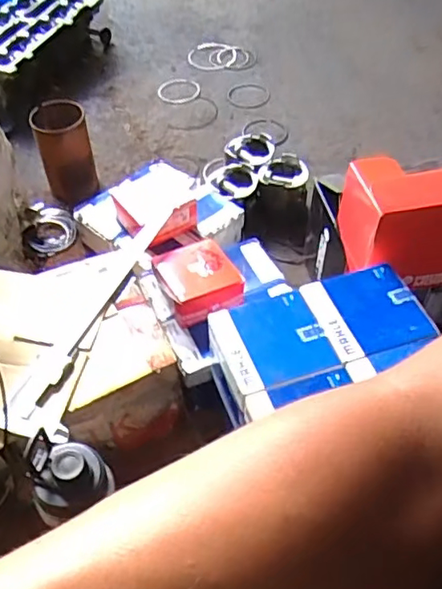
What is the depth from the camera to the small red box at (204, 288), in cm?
82.6
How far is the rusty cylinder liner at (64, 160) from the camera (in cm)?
112.3
